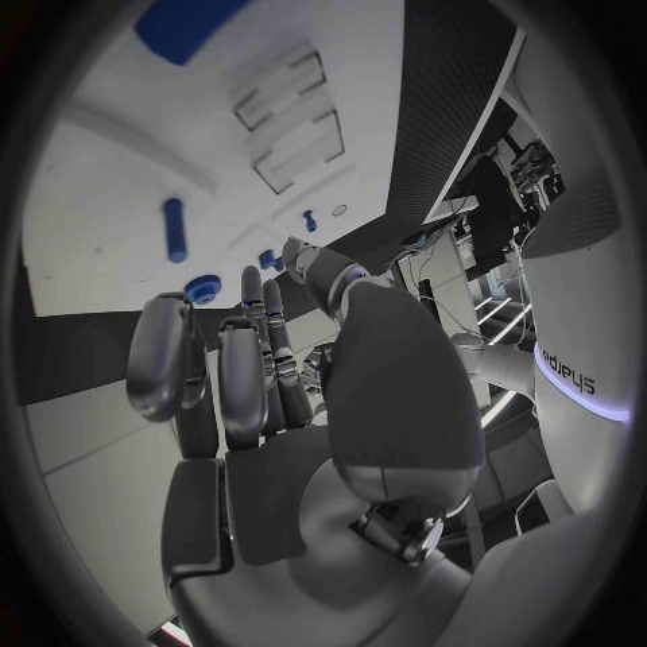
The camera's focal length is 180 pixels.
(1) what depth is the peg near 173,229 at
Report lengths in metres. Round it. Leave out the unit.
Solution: 0.09
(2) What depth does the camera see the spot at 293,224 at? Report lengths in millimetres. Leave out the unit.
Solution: 222
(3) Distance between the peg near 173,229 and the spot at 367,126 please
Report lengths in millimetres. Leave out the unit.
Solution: 173
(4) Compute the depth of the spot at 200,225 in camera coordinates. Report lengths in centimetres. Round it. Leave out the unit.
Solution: 15
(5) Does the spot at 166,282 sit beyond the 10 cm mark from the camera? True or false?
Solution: True
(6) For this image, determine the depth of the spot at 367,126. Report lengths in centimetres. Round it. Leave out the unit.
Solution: 13
